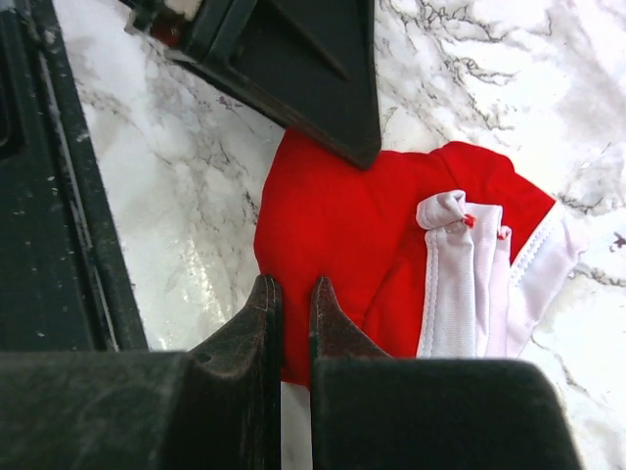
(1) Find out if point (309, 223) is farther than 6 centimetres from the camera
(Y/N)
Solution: Y.
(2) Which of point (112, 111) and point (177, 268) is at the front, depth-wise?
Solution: point (177, 268)
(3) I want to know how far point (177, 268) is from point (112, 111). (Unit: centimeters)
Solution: 10
